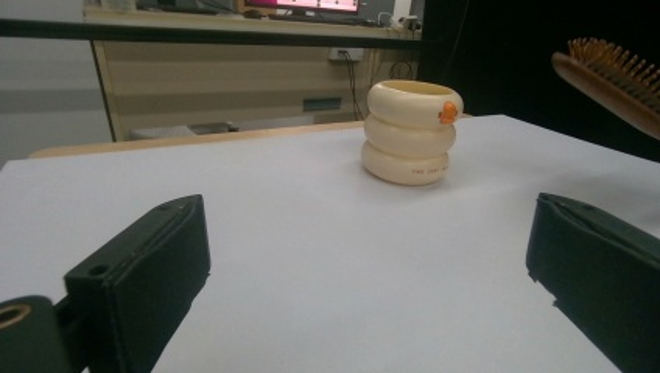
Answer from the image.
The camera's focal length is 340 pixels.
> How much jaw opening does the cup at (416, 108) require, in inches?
Roughly 3.9in.
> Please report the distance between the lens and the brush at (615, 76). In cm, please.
Close to 30.6cm.
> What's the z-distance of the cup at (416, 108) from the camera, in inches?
Somewhere near 13.0in.
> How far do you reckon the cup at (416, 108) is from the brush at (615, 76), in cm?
My estimate is 18.0cm.
